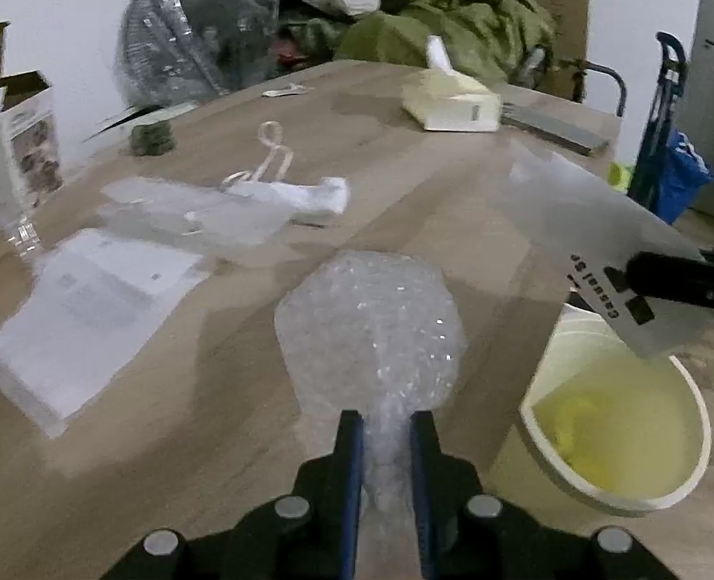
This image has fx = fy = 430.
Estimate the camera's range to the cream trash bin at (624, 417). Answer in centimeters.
42.2 centimeters

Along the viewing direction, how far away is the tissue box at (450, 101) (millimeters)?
445 millimeters

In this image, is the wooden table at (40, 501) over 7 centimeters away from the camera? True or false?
True

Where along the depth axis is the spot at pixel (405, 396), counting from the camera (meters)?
0.126 meters

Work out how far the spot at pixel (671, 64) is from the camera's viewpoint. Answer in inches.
36.0 inches

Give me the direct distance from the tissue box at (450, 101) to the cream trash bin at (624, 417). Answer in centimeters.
42.7 centimeters

